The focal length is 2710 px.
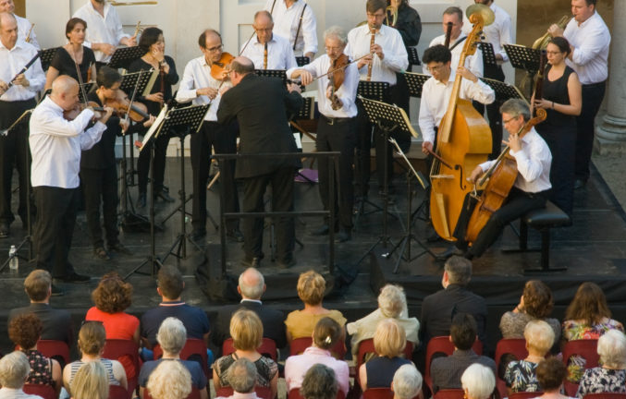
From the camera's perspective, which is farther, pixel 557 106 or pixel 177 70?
pixel 177 70

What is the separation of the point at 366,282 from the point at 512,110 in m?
1.98

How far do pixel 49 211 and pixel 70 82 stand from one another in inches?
42.6

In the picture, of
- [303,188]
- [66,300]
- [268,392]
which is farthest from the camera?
[303,188]

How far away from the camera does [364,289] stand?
20.6 metres

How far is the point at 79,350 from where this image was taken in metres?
19.4

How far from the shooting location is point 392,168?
23.0 m

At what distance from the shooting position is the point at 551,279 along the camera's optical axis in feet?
65.4

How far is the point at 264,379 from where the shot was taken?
1530 centimetres

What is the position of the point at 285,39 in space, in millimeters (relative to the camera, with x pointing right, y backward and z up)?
(-250, -24368, 1444)

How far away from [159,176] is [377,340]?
360 inches

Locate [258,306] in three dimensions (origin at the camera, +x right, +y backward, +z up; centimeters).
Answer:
(-34, -1683, -66)

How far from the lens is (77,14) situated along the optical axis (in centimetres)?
2553

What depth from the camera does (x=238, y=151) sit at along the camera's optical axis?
23.0 metres

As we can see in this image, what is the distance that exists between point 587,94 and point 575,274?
6.05 metres

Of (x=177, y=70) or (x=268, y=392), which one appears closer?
(x=268, y=392)

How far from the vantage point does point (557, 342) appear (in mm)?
16445

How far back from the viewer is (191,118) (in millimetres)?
20519

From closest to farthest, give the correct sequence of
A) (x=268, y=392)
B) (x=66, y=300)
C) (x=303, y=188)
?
(x=268, y=392)
(x=66, y=300)
(x=303, y=188)

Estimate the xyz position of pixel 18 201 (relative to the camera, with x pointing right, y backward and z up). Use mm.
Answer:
(-2626, -24157, -21)

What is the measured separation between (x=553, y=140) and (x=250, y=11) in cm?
545

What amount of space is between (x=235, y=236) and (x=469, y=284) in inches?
126
